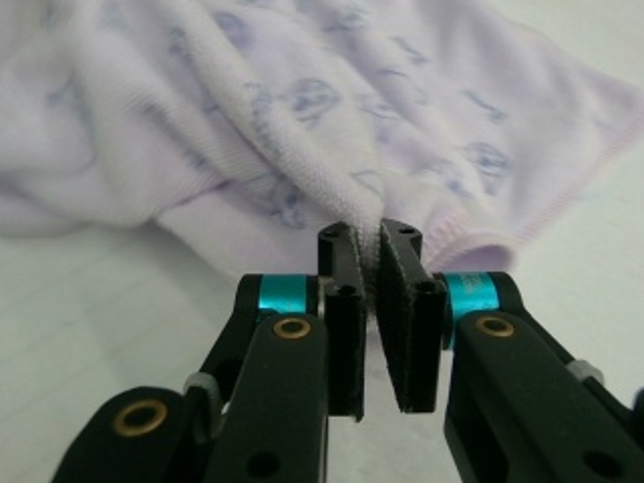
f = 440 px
What is the depth value of the surface at x=119, y=306? Answer in a sentence.
=> The camera is separated from the surface at x=119, y=306 by 16.2 cm.
What is the depth value of the surface at x=526, y=212? Answer in a sentence.
=> Seen from the camera, the surface at x=526, y=212 lies at a depth of 19.5 cm.
I'd like to know how much farther the surface at x=439, y=43 is than the surface at x=77, y=300 from where the camera is. Answer in a sentence.
=> From the viewpoint, the surface at x=439, y=43 is farther than the surface at x=77, y=300 by approximately 8.7 cm.
